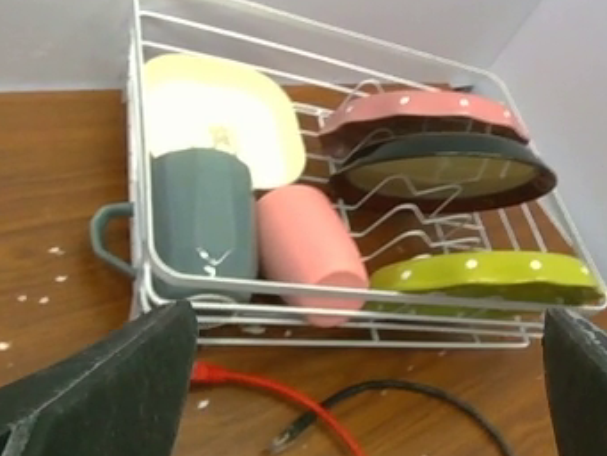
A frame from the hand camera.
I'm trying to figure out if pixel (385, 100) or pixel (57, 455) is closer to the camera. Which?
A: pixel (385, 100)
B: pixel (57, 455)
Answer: B
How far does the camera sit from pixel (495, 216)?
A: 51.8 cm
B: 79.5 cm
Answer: B
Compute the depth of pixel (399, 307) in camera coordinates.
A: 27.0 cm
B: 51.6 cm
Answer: B
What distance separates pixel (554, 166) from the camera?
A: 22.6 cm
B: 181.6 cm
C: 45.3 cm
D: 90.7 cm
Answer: D
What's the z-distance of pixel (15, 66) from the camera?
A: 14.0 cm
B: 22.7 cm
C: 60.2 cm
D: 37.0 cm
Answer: C
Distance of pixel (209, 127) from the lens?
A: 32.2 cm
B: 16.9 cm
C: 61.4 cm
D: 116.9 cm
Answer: C
